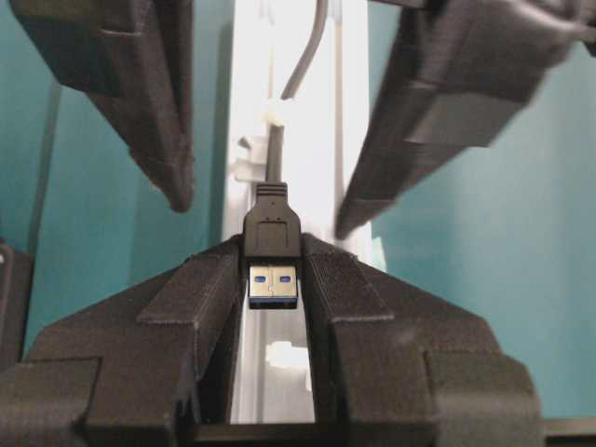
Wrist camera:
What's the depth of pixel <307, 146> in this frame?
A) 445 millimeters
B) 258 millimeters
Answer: B
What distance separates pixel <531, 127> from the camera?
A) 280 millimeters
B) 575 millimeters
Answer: A
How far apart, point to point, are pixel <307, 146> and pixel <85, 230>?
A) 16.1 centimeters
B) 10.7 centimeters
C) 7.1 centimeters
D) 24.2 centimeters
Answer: B
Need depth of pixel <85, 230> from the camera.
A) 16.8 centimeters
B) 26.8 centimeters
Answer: B
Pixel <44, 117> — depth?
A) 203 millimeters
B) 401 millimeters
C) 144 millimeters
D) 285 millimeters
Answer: D
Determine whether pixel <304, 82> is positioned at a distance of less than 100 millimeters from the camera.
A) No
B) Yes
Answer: A
